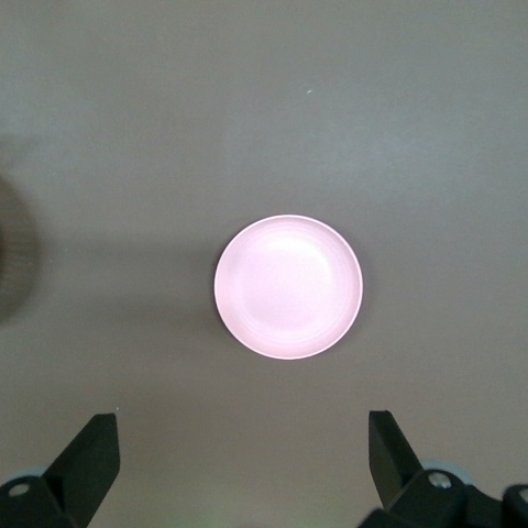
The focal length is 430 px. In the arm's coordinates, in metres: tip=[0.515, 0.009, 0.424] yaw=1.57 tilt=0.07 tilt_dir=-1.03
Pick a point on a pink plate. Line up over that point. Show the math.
Pink plate: pixel (287, 274)
Spot straight below the gripper: (280, 262)
Gap right in the picture ≈ 0.010 m
Gap up in the picture ≈ -0.016 m
Picture right, in the arm's axes = (cos(yaw), sin(yaw)) = (cos(1.57), sin(1.57)) = (0.001, 1.000)
Picture up, in the arm's axes = (-sin(yaw), cos(yaw)) = (-1.000, 0.001)
Move = gap right × picture right + gap up × picture up = 0.010 × (0.001, 1.000) + (-0.016) × (-1.000, 0.001) = (0.016, 0.010) m
New position = tip + move = (0.515, 0.009) + (0.016, 0.010) = (0.531, 0.019) m
Length of the move = √(0.016² + 0.010²) = 0.019 m
Lined up to begin with (within 0.02 m)? 0.019 < 0.02, so yes
